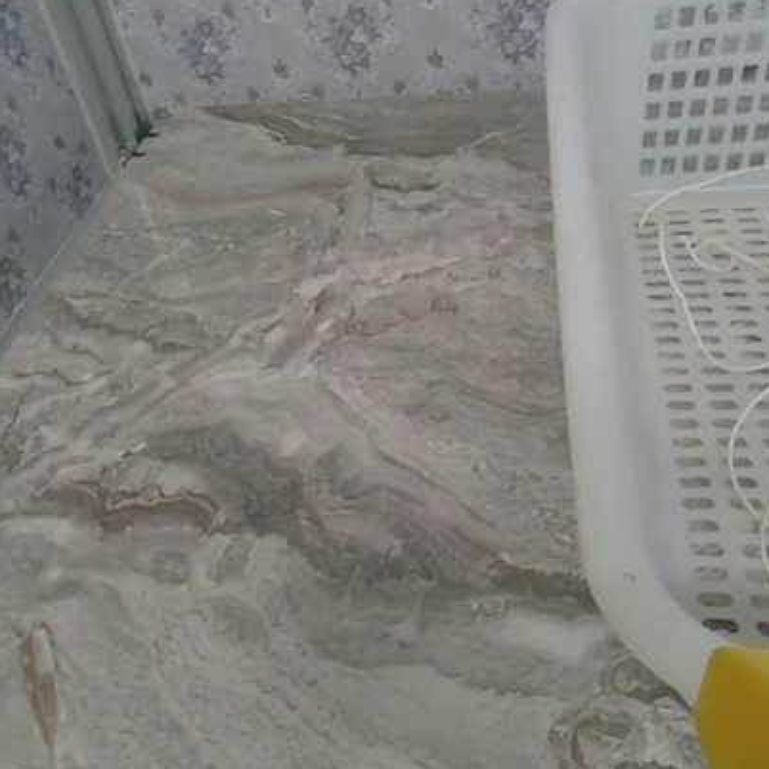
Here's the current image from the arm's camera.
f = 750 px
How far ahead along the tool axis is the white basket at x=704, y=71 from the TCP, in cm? Around 33cm
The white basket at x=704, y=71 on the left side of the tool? No
